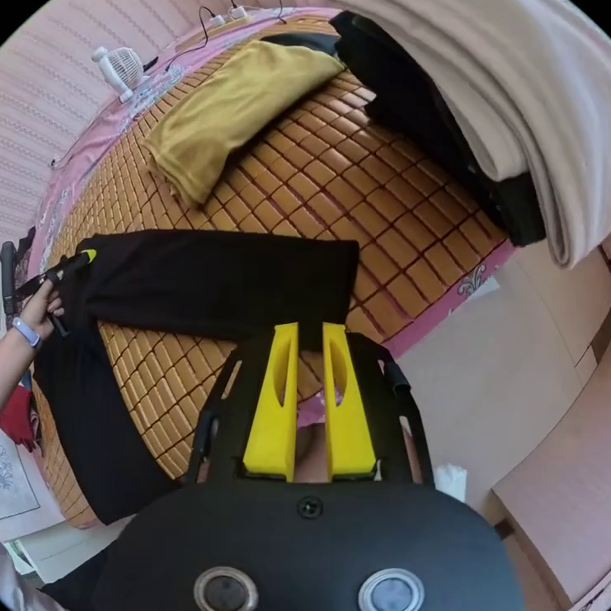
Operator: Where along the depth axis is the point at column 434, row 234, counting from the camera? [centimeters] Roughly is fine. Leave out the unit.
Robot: 19
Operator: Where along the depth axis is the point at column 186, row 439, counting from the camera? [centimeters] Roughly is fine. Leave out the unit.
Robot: 24
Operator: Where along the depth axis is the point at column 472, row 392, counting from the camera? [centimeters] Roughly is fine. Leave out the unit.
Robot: 59
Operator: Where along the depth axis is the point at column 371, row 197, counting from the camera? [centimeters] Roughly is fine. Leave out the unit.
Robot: 21
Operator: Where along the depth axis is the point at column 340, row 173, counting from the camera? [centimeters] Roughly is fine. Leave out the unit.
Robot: 23
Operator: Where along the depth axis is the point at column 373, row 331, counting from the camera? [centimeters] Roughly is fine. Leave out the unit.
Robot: 20
